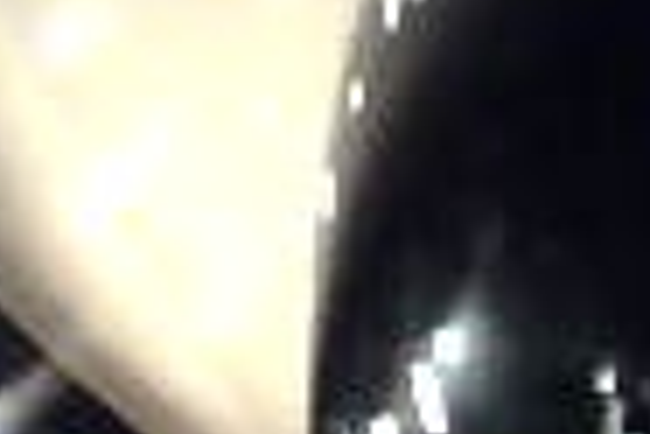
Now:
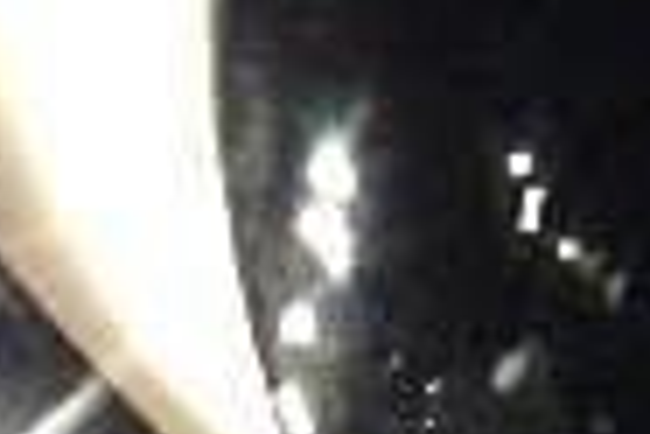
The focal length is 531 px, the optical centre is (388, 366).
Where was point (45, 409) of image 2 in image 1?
out of view
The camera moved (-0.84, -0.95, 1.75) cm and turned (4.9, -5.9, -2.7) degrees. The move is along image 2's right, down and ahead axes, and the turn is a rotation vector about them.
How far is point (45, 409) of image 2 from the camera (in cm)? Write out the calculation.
Match in image 1: out of view, so can't triangulate
Depth by eye: about 316.5 cm
